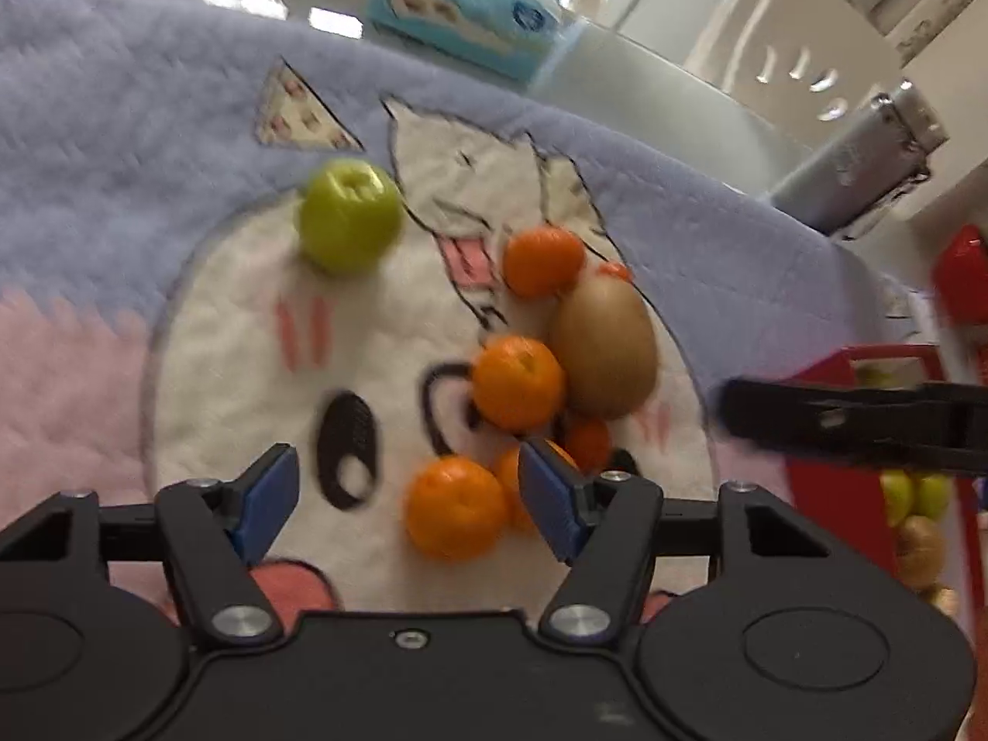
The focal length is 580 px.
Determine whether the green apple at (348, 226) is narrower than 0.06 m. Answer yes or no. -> Yes
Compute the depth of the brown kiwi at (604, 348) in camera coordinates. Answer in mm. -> It's roughly 233 mm from the lens.
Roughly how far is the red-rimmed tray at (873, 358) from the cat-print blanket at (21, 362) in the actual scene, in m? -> That's roughly 0.480 m.
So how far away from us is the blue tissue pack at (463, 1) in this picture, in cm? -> Roughly 34.7 cm.
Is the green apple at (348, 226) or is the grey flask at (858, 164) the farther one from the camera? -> My answer is the grey flask.
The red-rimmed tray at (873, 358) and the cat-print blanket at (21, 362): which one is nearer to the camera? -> The cat-print blanket is closer to the camera.
